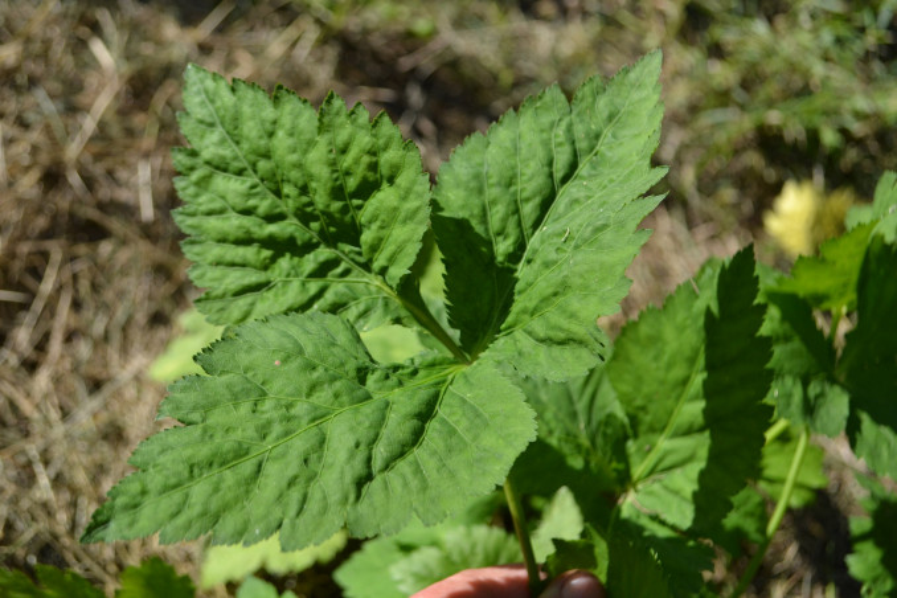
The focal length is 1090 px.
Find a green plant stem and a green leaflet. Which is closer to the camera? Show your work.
Green plant stem: at (431, 326), depth ~ 28.4 cm
Green leaflet: at (315, 439), depth ~ 24.9 cm
Compare the depths: 24.9 < 28.4
Closer: green leaflet
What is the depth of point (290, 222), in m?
0.275
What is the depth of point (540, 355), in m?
0.264
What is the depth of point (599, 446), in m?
0.321
